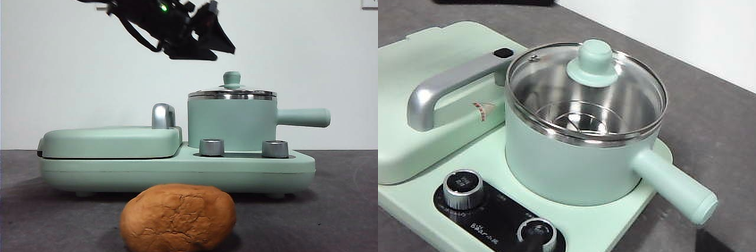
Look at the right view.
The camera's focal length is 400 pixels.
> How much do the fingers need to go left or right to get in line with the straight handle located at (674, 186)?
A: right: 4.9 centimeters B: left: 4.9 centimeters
A
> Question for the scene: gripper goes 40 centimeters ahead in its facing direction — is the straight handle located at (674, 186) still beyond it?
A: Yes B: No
B
